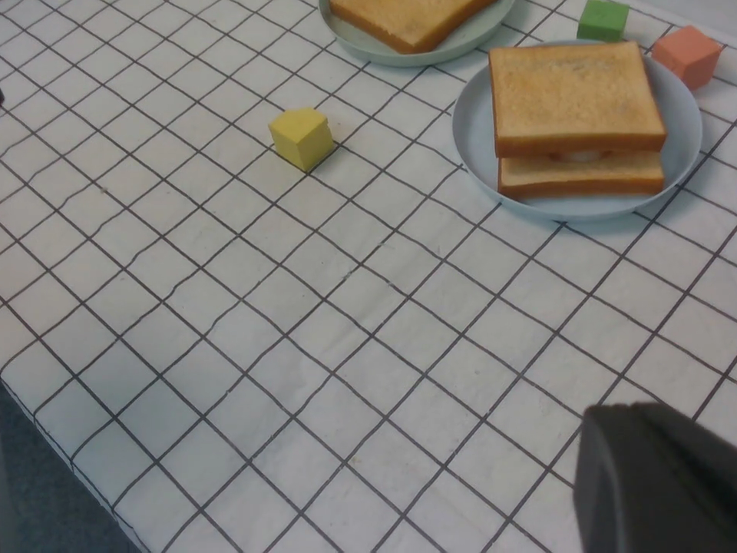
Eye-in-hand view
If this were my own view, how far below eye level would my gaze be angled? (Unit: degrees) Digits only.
56

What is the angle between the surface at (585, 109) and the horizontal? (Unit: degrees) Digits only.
8

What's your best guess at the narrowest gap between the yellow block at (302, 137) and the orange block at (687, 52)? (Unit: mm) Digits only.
268

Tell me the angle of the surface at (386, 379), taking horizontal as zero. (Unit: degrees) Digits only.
0

